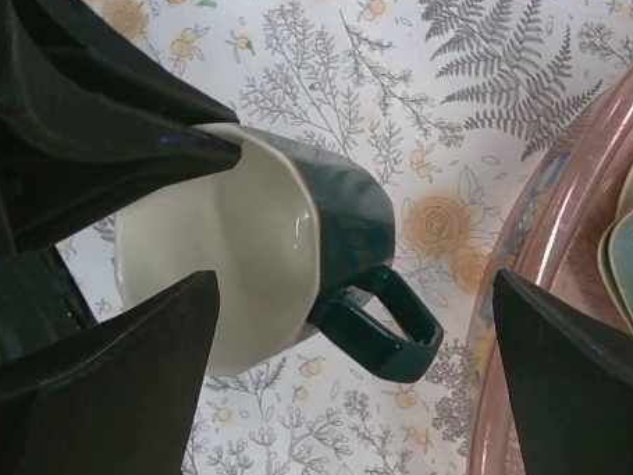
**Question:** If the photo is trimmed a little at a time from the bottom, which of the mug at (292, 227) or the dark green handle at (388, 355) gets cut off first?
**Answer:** the dark green handle

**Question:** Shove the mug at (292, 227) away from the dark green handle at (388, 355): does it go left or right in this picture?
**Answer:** left

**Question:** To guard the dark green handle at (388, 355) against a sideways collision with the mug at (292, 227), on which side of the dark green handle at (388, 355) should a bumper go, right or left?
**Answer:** left

